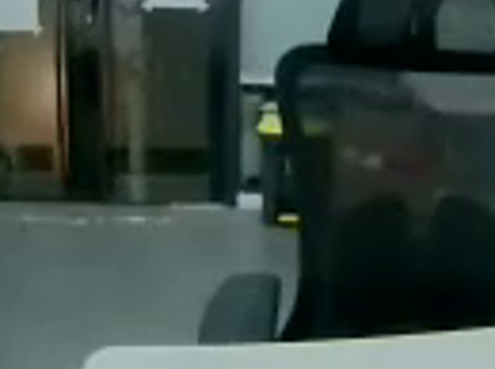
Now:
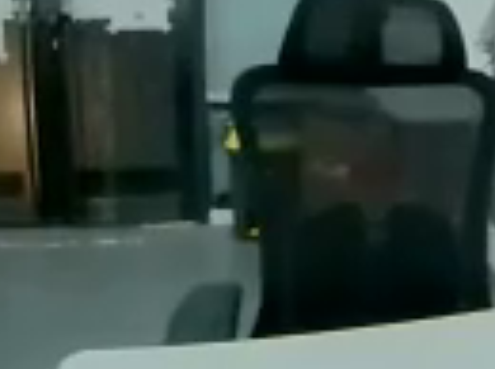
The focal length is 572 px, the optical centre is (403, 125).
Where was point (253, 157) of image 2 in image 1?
[289, 142]
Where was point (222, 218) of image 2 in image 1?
[251, 203]
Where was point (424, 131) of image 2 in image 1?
[463, 124]
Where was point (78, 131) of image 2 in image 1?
[108, 107]
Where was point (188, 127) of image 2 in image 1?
[220, 109]
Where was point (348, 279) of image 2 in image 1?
[390, 273]
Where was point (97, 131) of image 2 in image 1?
[128, 108]
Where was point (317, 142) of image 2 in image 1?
[351, 131]
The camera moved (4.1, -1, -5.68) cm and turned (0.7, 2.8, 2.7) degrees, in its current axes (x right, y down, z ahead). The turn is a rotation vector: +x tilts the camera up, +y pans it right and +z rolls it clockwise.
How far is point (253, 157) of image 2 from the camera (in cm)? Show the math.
Same point in image 1: (289, 142)
Lens distortion: small
Without the rotation = (289, 142) rotated by (-0.7, -2.8, -2.7) degrees = (261, 155)
Parallax in x = 261 - 253 = 8 px, too small to triangulate
Estimated depth ≈ 99.9 cm
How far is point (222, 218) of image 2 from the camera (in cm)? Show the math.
Same point in image 1: (251, 203)
Lens distortion: too large to triangulate
Estimated depth ≈ 320.2 cm
